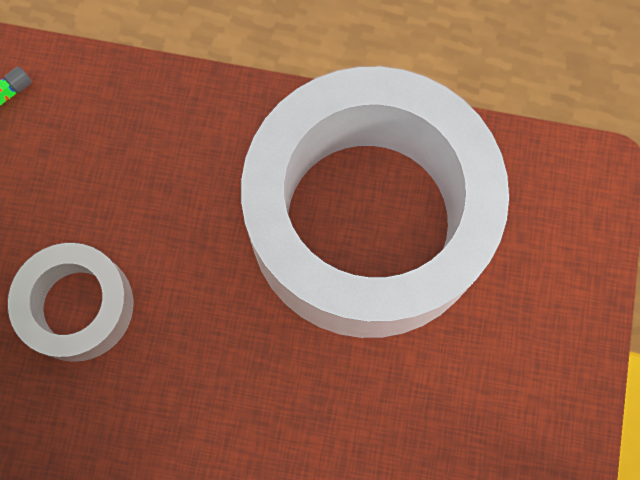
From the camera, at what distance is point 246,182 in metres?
0.336

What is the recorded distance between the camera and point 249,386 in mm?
362

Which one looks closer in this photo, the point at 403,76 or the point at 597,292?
the point at 403,76

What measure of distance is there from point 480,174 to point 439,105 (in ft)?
0.115

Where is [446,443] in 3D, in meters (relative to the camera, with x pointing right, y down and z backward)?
(0.056, 0.090, -0.356)

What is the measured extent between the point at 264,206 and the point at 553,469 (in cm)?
17.1

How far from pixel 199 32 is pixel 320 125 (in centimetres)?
96.5

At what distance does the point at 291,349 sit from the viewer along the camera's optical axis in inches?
14.43

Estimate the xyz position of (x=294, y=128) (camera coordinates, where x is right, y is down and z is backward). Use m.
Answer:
(-0.011, -0.047, -0.342)

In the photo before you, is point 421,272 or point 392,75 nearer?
point 421,272

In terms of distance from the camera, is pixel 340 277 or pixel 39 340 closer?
pixel 340 277

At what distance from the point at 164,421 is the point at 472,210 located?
0.164 meters

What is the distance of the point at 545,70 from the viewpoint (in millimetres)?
1240

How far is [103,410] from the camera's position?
0.359 m

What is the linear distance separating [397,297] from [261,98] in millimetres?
133

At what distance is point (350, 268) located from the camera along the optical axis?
1.235ft

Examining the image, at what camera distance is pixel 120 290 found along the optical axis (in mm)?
354

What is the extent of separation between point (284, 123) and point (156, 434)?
5.83 inches

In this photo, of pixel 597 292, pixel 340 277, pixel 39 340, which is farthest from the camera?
pixel 597 292

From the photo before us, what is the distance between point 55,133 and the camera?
39.3 cm

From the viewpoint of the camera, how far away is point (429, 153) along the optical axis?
369mm

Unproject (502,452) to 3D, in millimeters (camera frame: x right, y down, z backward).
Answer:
(81, 94, -355)

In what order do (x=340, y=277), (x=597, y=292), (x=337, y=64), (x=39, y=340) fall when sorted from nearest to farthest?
(x=340, y=277), (x=39, y=340), (x=597, y=292), (x=337, y=64)
